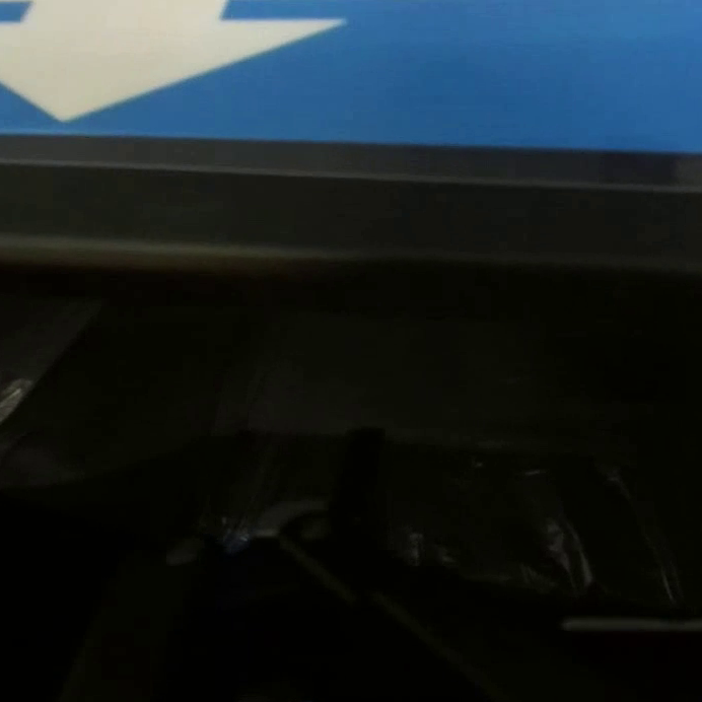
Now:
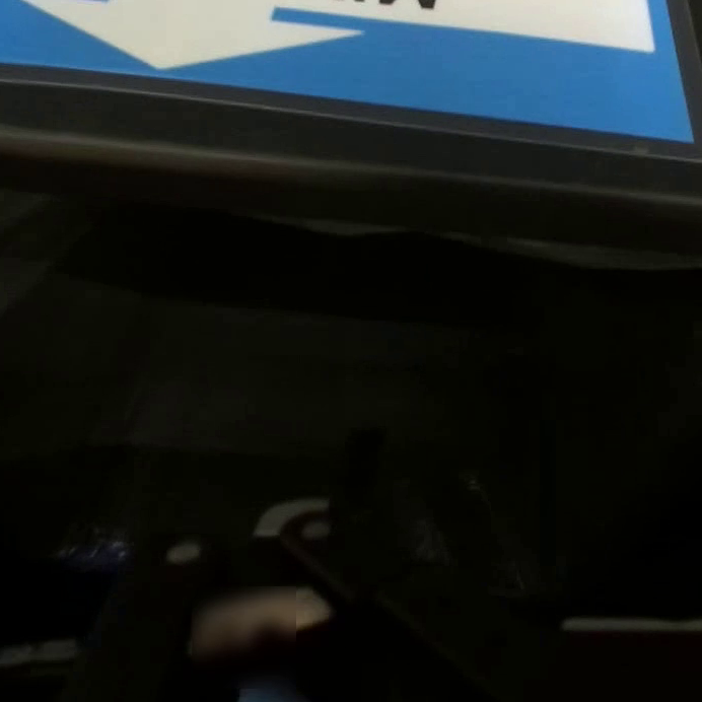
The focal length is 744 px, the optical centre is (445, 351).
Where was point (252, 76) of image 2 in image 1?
[183, 118]
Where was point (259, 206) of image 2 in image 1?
[201, 307]
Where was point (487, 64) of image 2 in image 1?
[525, 52]
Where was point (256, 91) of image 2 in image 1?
[185, 142]
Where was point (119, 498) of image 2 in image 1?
[243, 486]
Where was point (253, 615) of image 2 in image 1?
on the gripper
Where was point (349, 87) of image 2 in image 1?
[314, 120]
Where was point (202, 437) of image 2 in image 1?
[320, 422]
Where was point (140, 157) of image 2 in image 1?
[34, 259]
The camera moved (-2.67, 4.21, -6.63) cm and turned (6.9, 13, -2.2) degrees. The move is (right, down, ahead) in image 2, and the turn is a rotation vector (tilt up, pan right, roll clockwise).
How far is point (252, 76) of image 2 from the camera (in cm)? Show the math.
In image 1: (183, 118)
Lens distortion: small
With the camera's turn undone = (183, 118) rotated by (-6.9, -13, 2.2) degrees = (-6, 179)
Parallax in x = -6 − 252 = -258 px
Pixels from centre = -6 − 445 = -451 px
Depth = (focal length × move right − pixels from centre × move ahead) ÷ parallax = (744 × (-2.67) − (-451) × (-6.63)) ÷ (-258) = (-1986.48 − 2990.13) ÷ (-258) = -4976.61 ÷ (-258) = 19.3 cm
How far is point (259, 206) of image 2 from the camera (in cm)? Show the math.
In image 1: (201, 307)
Lens distortion: small
With the camera's turn undone = (201, 307) rotated by (-6.9, -13, 2.2) degrees = (-4, 383)
Parallax in x = -4 − 259 = -263 px
Pixels from centre = -4 − 445 = -449 px
Depth = (focal length × move right − pixels from centre × move ahead) ÷ parallax = (744 × (-2.67) − (-449) × (-6.63)) ÷ (-263) = (-1986.48 − 2976.87) ÷ (-263) = -4963.35 ÷ (-263) = 18.9 cm
